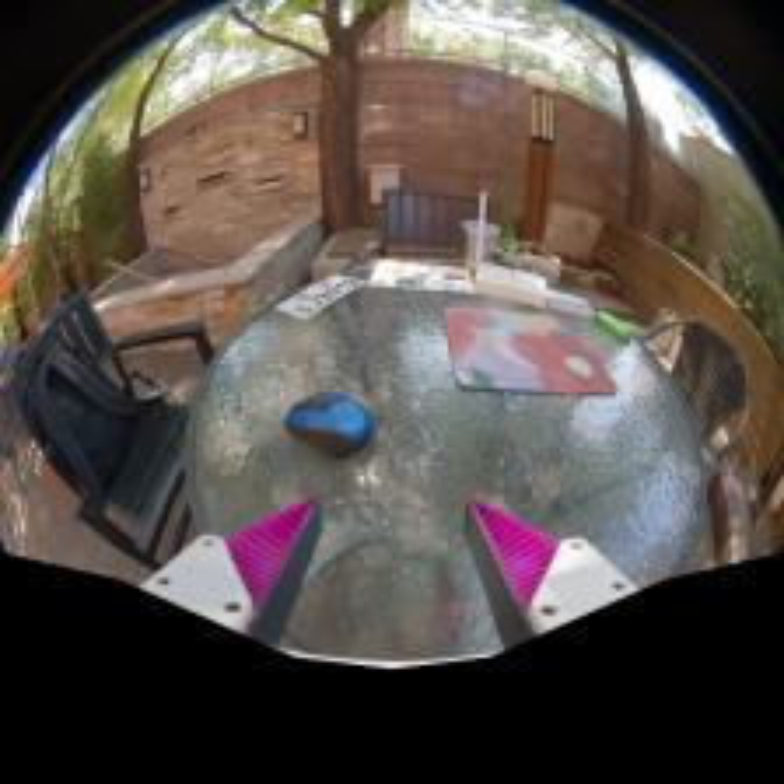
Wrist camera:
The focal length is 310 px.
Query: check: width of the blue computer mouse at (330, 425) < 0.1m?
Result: yes
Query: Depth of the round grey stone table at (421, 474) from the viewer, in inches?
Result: 10.8in, roughly.
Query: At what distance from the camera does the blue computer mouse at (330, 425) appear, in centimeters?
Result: 28.2cm, roughly.
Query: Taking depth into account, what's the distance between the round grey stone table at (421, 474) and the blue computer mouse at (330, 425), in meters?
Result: Best guess: 0.096m.
